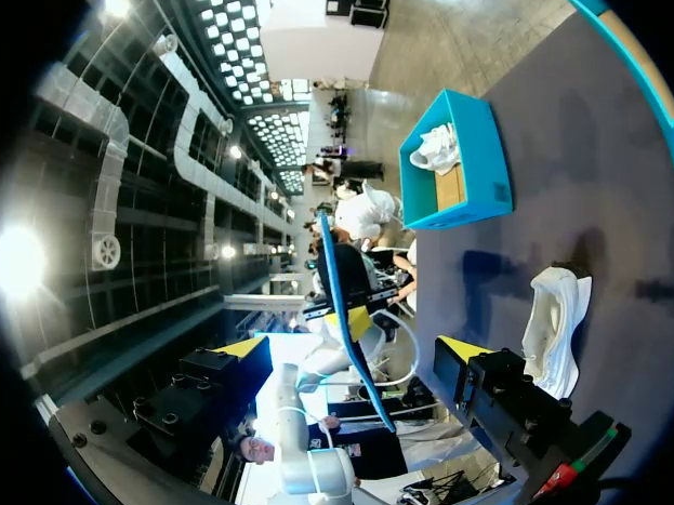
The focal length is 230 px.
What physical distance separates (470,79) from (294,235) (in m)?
6.764

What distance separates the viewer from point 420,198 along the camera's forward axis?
74.1 cm

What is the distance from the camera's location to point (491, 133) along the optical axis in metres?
0.390

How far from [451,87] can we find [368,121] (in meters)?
3.762

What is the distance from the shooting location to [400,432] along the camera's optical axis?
3.179 feet

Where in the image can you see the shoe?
(554, 326)

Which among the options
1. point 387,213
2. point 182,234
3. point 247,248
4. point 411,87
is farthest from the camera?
point 247,248

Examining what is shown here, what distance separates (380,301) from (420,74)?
3157 mm

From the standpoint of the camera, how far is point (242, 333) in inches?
264.23

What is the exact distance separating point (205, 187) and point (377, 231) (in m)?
5.128

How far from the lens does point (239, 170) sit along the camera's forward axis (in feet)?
22.355

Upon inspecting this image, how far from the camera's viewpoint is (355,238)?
90.73 inches

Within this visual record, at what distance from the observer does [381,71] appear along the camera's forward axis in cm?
365.3

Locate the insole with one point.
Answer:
(341, 284)

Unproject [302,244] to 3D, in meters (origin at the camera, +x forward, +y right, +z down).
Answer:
(7.422, -1.137, -0.250)

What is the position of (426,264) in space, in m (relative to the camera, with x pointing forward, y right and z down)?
(0.869, 0.362, 0.047)

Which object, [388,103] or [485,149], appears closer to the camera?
[485,149]

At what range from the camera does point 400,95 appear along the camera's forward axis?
2.852 m

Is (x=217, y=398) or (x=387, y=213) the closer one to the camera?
(x=217, y=398)
